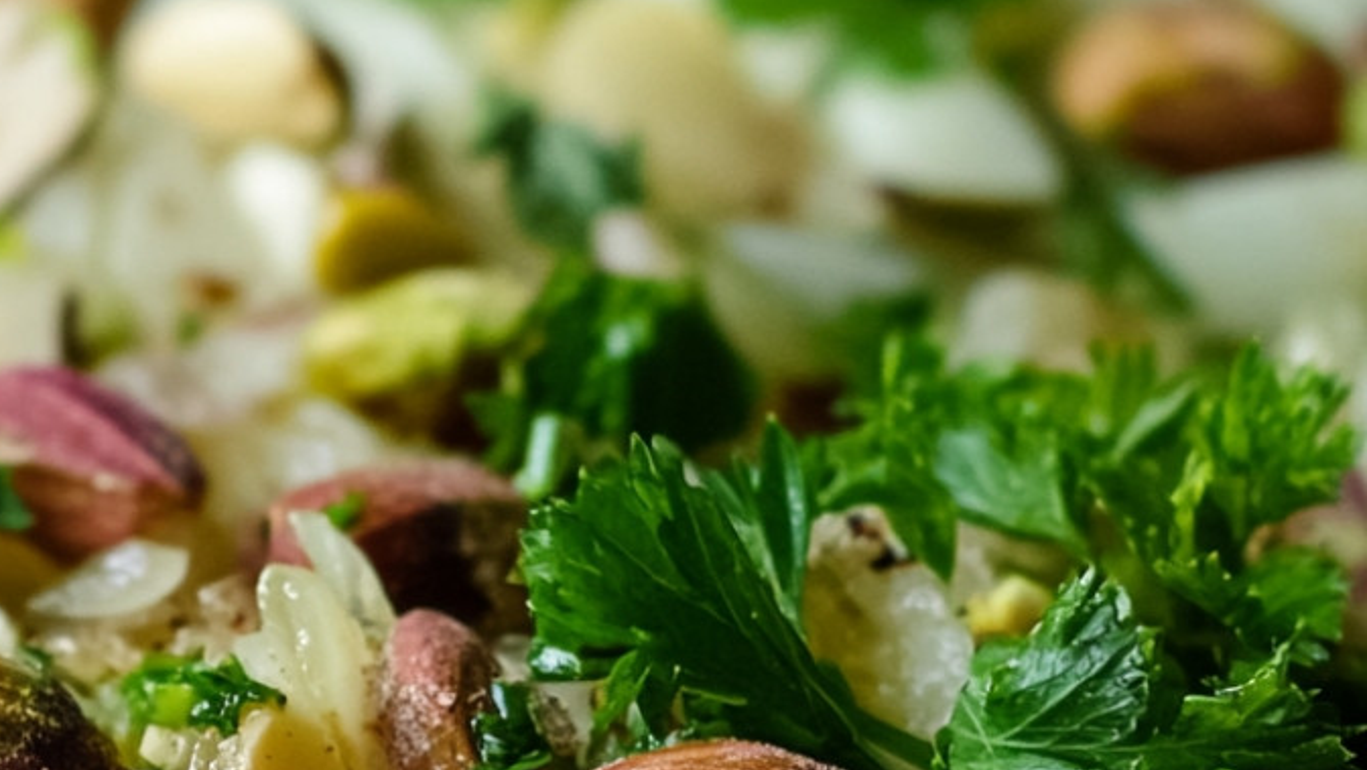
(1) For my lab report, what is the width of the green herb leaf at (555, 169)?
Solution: 0.7 cm.
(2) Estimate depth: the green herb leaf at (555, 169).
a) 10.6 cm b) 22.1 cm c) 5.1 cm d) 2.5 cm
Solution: b
